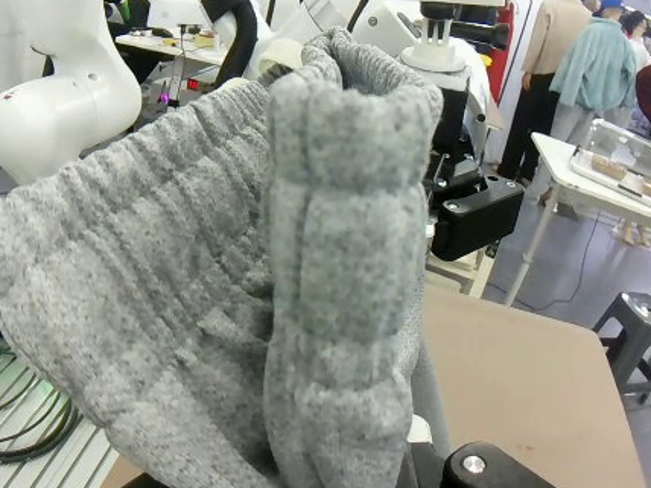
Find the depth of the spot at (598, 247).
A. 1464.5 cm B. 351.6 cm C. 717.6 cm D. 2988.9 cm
B
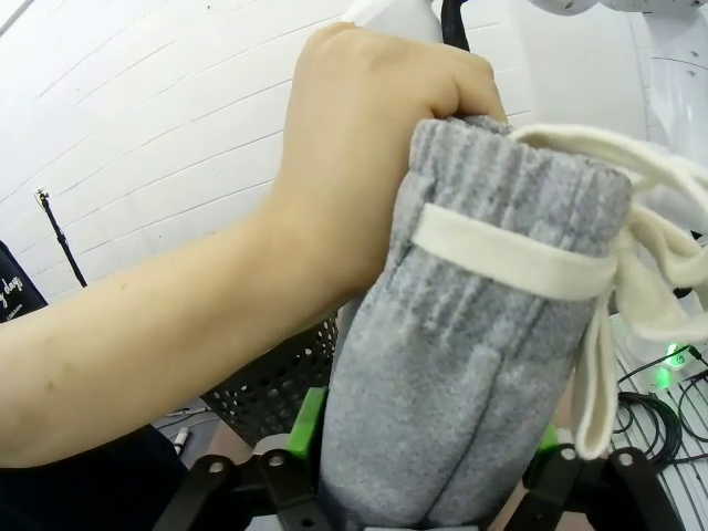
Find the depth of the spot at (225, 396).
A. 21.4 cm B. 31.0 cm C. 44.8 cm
C
